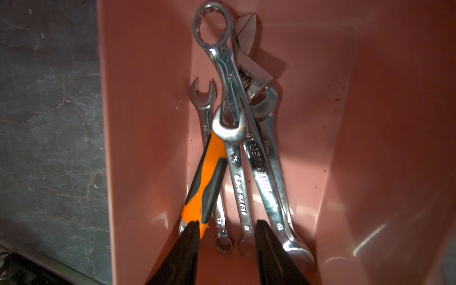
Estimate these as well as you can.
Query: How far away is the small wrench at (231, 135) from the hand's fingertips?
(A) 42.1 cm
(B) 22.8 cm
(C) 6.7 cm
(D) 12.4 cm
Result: (C)
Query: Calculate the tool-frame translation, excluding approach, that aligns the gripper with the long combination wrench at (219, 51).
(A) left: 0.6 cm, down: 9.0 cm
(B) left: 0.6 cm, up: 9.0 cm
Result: (B)
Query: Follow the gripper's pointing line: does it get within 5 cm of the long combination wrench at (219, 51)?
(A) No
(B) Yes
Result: (A)
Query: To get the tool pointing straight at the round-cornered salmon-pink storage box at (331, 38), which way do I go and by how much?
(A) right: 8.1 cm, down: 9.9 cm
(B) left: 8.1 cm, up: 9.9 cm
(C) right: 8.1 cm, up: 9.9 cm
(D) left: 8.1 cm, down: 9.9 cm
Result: (C)
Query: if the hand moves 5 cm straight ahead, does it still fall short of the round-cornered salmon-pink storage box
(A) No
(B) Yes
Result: (B)
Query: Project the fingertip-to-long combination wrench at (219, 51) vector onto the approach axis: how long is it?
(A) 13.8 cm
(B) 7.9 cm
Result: (B)
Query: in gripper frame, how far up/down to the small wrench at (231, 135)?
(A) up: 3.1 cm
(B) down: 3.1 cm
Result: (A)
